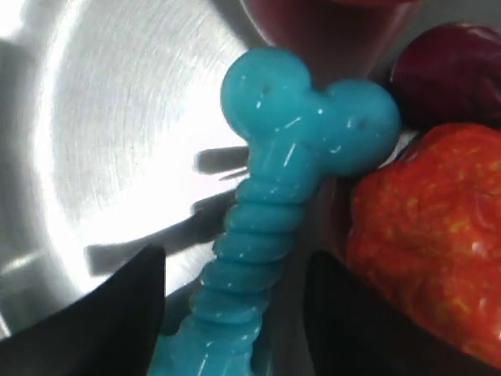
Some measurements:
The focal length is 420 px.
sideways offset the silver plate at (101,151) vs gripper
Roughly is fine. 5 centimeters to the left.
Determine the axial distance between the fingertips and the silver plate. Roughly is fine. Estimated 5 centimeters.
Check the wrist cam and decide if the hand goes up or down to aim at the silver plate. The gripper should go up.
